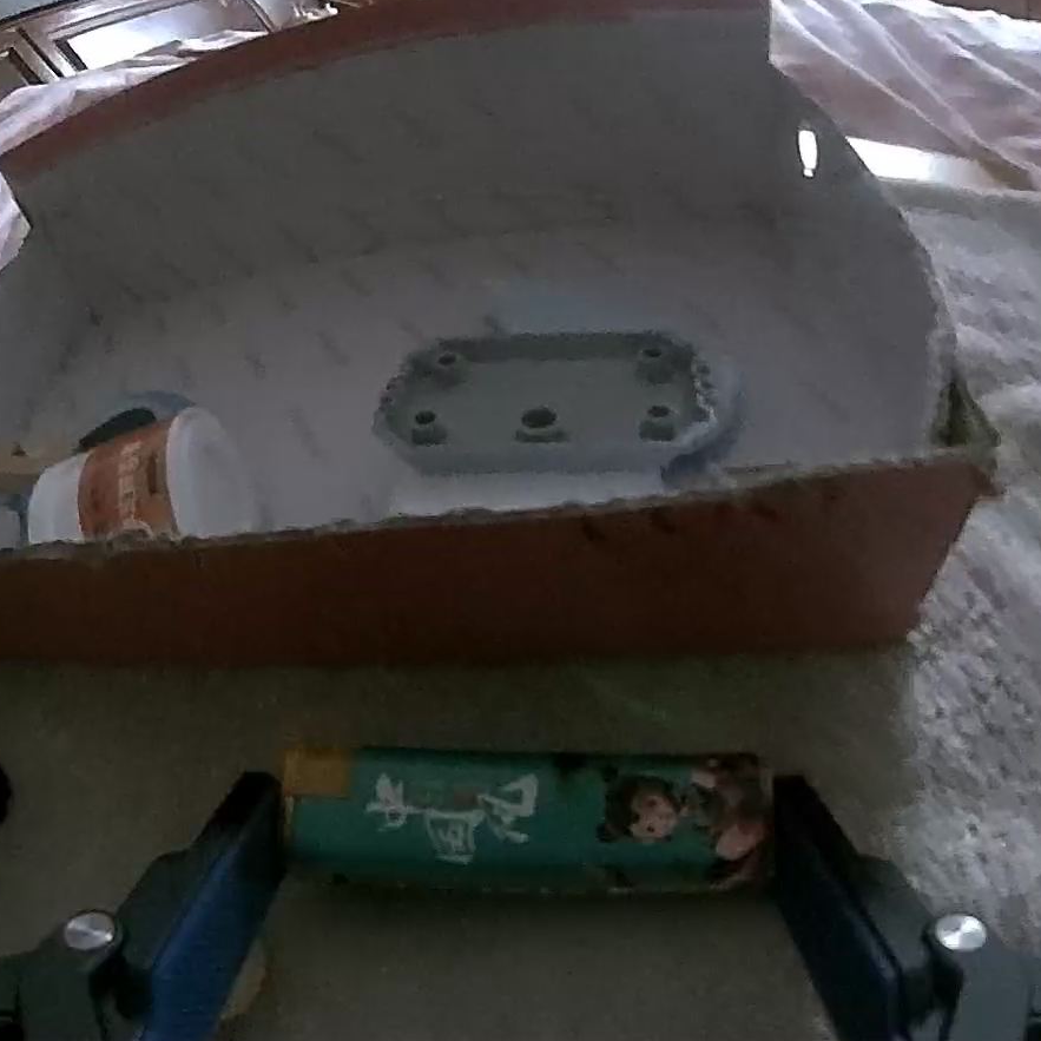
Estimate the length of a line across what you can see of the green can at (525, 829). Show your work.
True size ≈ 2.1 cm
Opposite edges: (525, 888), (527, 754)
Size in the image = sqrt((527 - 525)^2 + (888 - 754)^2) = 134 px
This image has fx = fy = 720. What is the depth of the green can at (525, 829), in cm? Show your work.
Depth = focal length * true size / size in the image = 720 * 2.1 / 134 = 11.3 cm
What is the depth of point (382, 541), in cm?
10.3
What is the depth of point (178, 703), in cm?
14.8
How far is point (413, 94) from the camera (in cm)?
18.3
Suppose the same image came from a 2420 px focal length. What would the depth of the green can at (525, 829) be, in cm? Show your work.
Depth = focal length * true size / size in the image = 2420 * 2.1 / 134 = 37.9 cm
